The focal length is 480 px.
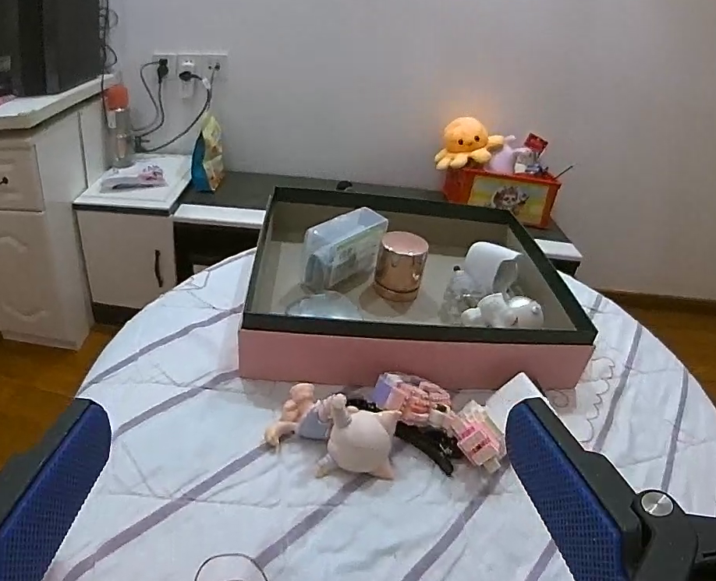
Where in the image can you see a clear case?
[345,247]

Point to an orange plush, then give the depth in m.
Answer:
[468, 142], 1.330 m

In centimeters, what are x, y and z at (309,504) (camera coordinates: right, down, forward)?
(-2.6, 12.8, 26.6)

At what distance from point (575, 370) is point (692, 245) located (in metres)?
1.935

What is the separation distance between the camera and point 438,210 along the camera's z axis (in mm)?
540

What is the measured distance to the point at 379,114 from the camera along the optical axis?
4.744 ft

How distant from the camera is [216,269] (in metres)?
0.465

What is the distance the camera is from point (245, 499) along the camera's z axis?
26.0 cm

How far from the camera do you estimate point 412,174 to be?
61.23 inches

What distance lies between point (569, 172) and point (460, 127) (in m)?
0.521

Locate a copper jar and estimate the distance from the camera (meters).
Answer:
[402, 266], 0.436 meters

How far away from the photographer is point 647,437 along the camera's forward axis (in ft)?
1.102

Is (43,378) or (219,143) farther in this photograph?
(219,143)

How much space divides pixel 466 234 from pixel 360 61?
40.30 inches

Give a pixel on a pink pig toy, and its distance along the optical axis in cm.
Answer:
(366, 441), 28.2 cm

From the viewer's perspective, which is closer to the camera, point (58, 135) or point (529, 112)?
point (58, 135)

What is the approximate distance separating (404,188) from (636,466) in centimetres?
132.9

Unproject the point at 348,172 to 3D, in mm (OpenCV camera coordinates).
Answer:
(-29, -385, 1542)

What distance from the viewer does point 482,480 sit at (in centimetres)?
29.7

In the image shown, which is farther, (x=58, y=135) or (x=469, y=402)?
(x=58, y=135)

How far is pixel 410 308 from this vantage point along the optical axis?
0.448 m
